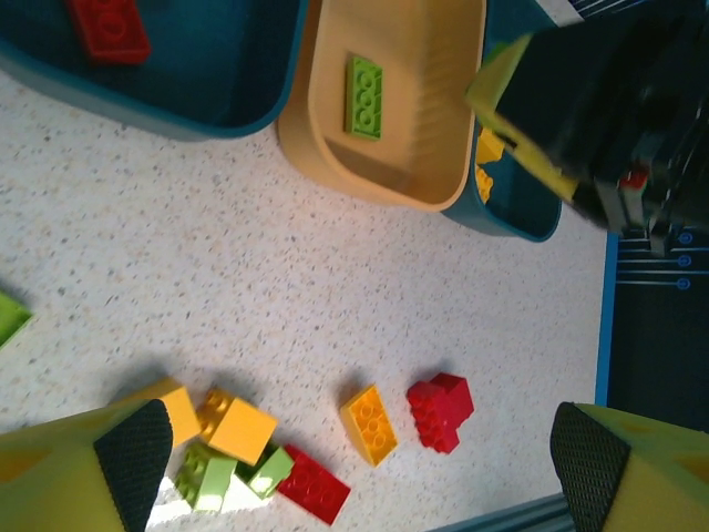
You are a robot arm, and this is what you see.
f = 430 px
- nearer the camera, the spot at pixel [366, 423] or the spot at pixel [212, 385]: the spot at pixel [212, 385]
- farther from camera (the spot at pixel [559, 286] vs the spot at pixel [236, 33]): the spot at pixel [559, 286]
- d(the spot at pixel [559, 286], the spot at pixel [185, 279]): 51.2 centimetres
